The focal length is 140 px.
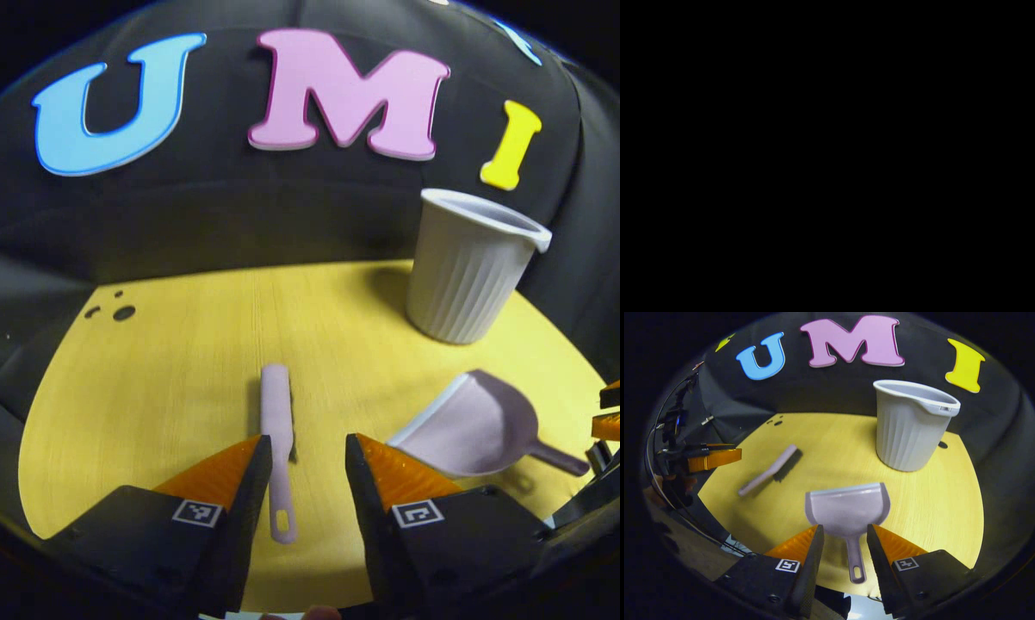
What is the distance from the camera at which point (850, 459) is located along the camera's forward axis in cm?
39.7

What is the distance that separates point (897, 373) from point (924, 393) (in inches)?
5.12

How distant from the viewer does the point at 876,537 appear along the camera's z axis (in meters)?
0.110

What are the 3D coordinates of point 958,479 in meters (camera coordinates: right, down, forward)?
(0.368, 0.041, 0.262)

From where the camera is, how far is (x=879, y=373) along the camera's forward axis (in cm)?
35.2

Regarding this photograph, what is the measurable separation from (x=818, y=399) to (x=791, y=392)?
0.493 feet

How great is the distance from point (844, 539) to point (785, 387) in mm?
724

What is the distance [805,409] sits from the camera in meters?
0.681

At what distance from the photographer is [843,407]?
59.1 cm

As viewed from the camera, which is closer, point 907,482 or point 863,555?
point 863,555

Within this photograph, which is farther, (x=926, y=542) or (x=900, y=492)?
(x=900, y=492)

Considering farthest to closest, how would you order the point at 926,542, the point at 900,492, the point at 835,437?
1. the point at 835,437
2. the point at 900,492
3. the point at 926,542

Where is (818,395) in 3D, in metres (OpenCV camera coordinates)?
(-0.056, -0.371, 0.558)

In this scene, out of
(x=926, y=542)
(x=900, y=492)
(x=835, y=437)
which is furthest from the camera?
(x=835, y=437)

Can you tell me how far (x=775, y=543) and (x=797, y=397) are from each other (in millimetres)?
696

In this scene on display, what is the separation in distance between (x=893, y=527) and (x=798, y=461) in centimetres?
34.3

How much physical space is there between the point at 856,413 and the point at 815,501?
49.1 centimetres

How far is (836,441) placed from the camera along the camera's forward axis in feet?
1.566

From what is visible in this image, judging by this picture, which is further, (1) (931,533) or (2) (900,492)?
(2) (900,492)

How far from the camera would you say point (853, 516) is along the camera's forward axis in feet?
0.848

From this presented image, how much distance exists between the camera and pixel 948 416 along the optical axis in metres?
0.158

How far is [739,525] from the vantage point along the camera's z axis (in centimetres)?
29.7

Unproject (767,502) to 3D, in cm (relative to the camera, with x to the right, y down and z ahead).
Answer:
(-17.2, 11.2, 34.0)
